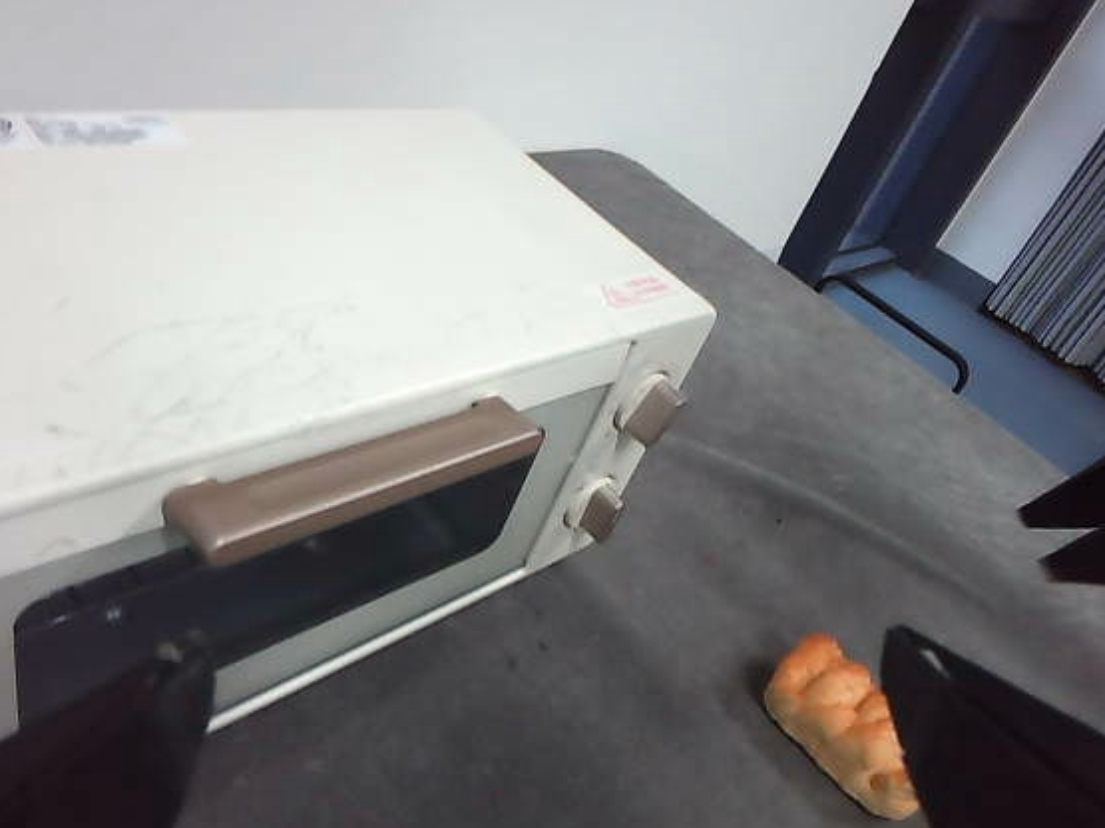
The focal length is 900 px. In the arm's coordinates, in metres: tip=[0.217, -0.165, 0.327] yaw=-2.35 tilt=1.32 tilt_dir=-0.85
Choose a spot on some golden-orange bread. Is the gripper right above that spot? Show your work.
Golden-orange bread: pixel (839, 721)
Going straight down, the gripper lands: below the picture
Offset right in the picture ≈ 0.238 m
Offset up in the picture ≈ 0.238 m
Picture right, in the arm's axes = (cos(yaw), sin(yaw)) = (cos(-2.35), sin(-2.35)) = (-0.703, -0.711)
Picture up, in the arm's axes = (-sin(yaw), cos(yaw)) = (0.711, -0.703)
Move = offset right × picture right + offset up × picture up = 0.238 × (-0.703, -0.711) + 0.238 × (0.711, -0.703) = (0.002, -0.337) m
Target = tip + move = (0.217, -0.165) + (0.002, -0.337) = (0.219, -0.502) m
Distance to move = √(0.002² + (-0.337)²) = 0.337 m
Lined up (within 0.02 m)? 0.337 ≥ 0.02, so no
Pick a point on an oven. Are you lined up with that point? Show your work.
Oven: pixel (239, 343)
Going straight down, the gripper lands: below the picture
Offset right in the picture ≈ -0.088 m
Offset up in the picture ≈ 0.186 m
Picture right, in the arm's axes = (cos(yaw), sin(yaw)) = (cos(-2.35), sin(-2.35)) = (-0.703, -0.711)
Picture up, in the arm's axes = (-sin(yaw), cos(yaw)) = (0.711, -0.703)
Move = offset right × picture right + offset up × picture up = -0.088 × (-0.703, -0.711) + 0.186 × (0.711, -0.703) = (0.194, -0.068) m
Target = tip + move = (0.217, -0.165) + (0.194, -0.068) = (0.411, -0.233) m
Distance to move = √(0.194² + (-0.068)²) = 0.206 m
Lined up (within 0.02 m)? 0.206 ≥ 0.02, so no
